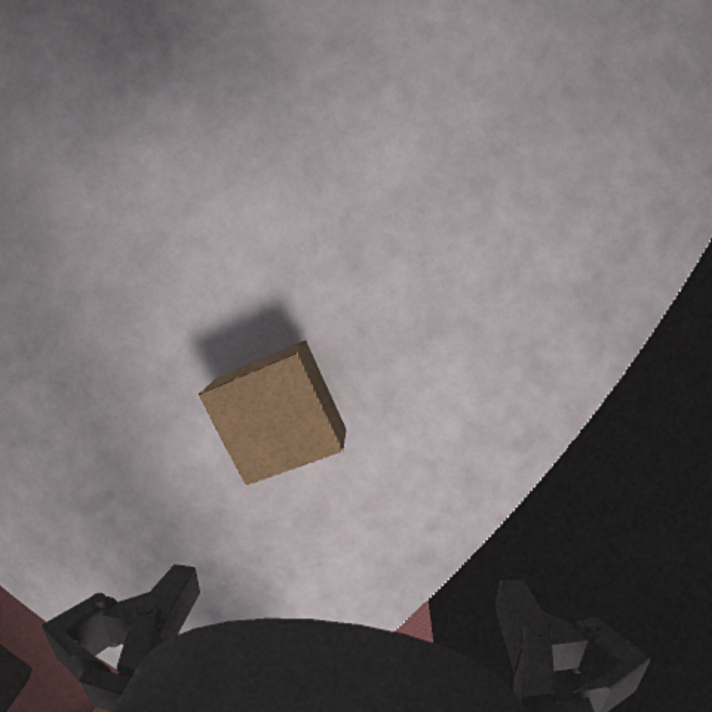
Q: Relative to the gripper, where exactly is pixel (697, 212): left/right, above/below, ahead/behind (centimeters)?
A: right by 25.0, up by 14.2, forward by 21.0
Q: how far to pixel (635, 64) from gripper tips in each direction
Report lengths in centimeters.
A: right by 19.7, up by 25.1, forward by 20.6
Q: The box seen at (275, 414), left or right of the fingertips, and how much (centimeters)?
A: left by 5.7
